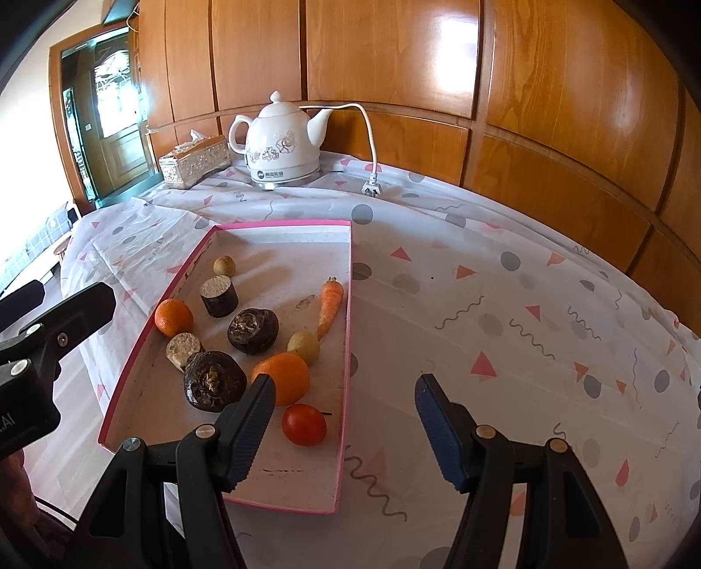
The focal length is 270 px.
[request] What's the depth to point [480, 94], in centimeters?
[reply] 30.5
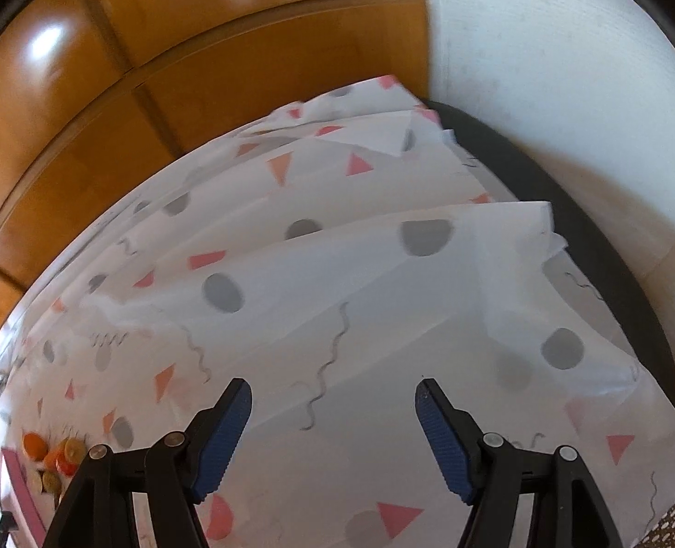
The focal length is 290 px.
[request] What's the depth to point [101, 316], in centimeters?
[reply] 22.6
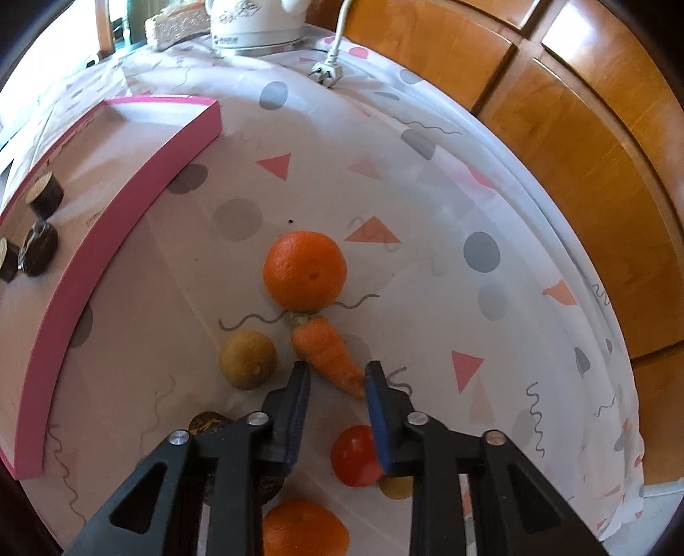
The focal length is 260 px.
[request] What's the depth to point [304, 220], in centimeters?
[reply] 15.6
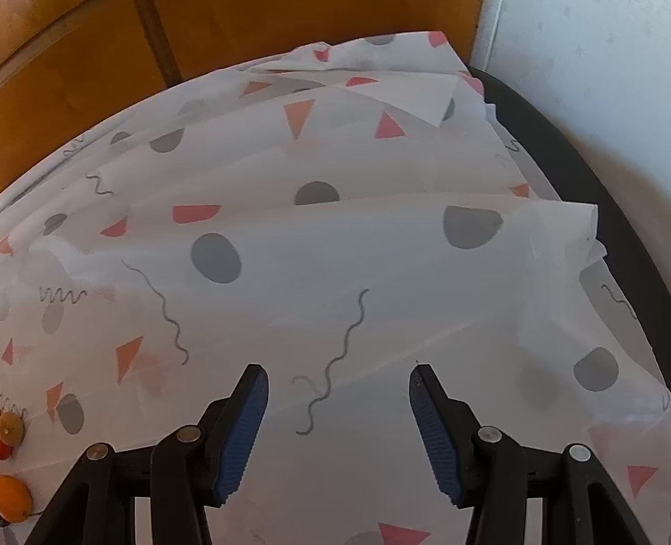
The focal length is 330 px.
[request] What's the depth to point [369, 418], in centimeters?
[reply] 15.5
